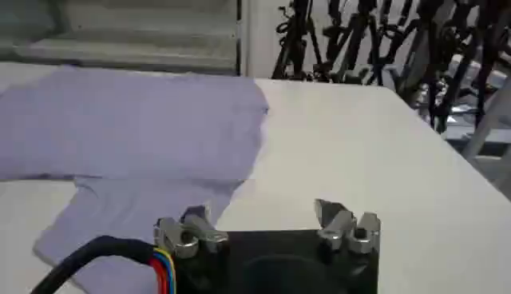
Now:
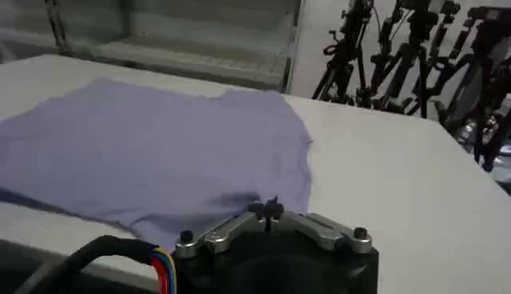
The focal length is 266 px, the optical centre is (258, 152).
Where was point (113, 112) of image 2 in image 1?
[37, 116]
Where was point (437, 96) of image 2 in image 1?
[391, 64]
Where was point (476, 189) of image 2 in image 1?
[428, 150]
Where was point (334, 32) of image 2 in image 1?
[283, 8]
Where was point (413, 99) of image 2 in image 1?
[369, 69]
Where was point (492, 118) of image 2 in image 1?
[442, 80]
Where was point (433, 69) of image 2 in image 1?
[384, 37]
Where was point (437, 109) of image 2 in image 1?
[392, 76]
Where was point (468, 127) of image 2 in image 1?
[421, 91]
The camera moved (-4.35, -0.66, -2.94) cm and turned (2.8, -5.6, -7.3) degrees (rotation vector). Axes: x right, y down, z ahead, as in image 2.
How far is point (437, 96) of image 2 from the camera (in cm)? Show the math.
Match in image 1: (391, 64)
Lens distortion: small
Without the rotation = (391, 64) rotated by (-2.8, 5.6, 7.3) degrees = (433, 93)
Parallax in x = 433 − 437 = -4 px, too small to triangulate
Depth by eye ≈ 135.2 cm
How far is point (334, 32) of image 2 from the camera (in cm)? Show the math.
Match in image 1: (283, 8)
Lens distortion: small
Without the rotation = (283, 8) rotated by (-2.8, 5.6, 7.3) degrees = (326, 28)
Parallax in x = 326 − 334 = -8 px, too small to triangulate
Depth by eye ≈ 117.1 cm
